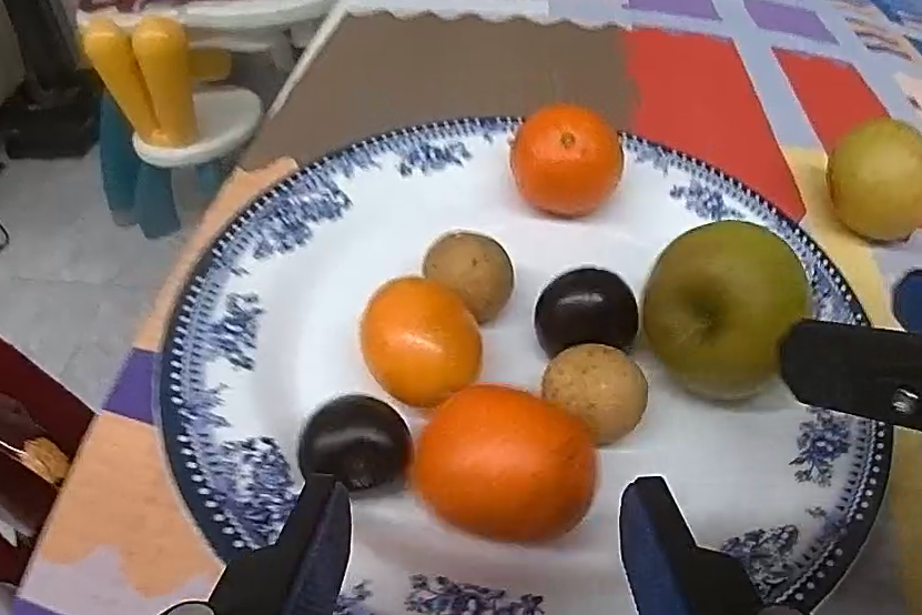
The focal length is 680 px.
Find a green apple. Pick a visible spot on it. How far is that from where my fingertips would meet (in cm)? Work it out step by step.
Where the fingertips would meet: pixel (483, 498), depth ≈ 13.1 cm
Green apple: pixel (727, 306), depth ≈ 16.2 cm
Ahead = object depth - fingertip depth = 16.2 - 13.1 = 3.1 cm
Right of the fingertips ≈ 6.0 cm
Down from the fingertips ≈ -3.8 cm
Straight-line distance = sqrt(ahead^2 + right^2 + down^2) = sqrt(3.1^2 + 6.0^2 + (-3.8)^2) = 7.7 cm
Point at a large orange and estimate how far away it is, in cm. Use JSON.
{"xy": [505, 479], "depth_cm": 13.9}
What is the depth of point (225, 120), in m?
1.17
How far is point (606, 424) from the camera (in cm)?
16.7
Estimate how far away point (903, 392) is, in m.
0.11
